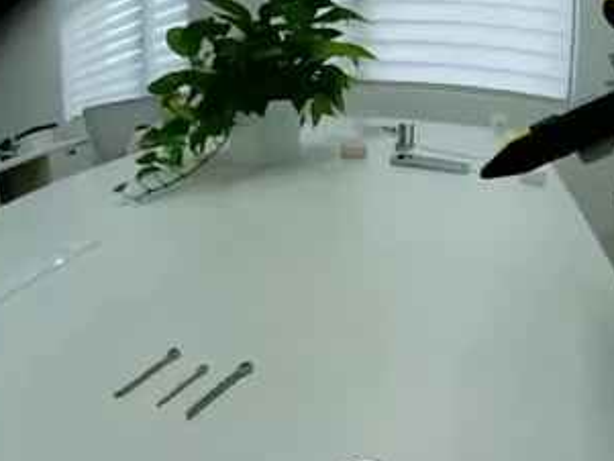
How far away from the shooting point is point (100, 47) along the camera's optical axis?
320.4 cm

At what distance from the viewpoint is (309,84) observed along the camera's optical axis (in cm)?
75.9

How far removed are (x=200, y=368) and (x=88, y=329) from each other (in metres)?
0.118

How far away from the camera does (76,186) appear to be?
0.884m

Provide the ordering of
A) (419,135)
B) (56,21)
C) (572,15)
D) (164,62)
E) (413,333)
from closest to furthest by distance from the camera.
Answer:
(413,333) → (419,135) → (572,15) → (164,62) → (56,21)

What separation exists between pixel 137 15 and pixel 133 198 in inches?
119.35

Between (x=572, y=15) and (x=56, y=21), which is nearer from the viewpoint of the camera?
(x=572, y=15)

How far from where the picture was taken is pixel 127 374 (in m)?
0.242

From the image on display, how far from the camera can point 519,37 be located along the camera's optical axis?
191.0cm

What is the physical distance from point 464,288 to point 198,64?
0.706 meters

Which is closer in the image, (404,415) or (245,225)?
(404,415)

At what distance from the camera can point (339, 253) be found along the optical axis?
40.1 cm

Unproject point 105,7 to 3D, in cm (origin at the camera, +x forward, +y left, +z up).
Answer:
(308.6, 173.8, 200.4)

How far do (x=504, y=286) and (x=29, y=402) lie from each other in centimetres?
36.2

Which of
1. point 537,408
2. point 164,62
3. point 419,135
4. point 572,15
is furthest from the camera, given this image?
point 164,62

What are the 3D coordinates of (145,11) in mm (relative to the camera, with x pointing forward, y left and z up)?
(2908, 1262, 1759)

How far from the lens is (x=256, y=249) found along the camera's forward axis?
421 millimetres

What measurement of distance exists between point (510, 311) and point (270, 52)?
0.559 metres

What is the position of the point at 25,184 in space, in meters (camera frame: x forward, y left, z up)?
(2.790, 2.126, 0.472)

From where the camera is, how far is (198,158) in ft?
2.711

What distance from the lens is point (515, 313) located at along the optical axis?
28.7cm

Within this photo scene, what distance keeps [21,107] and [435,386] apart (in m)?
5.118

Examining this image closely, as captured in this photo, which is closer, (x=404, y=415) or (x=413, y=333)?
(x=404, y=415)
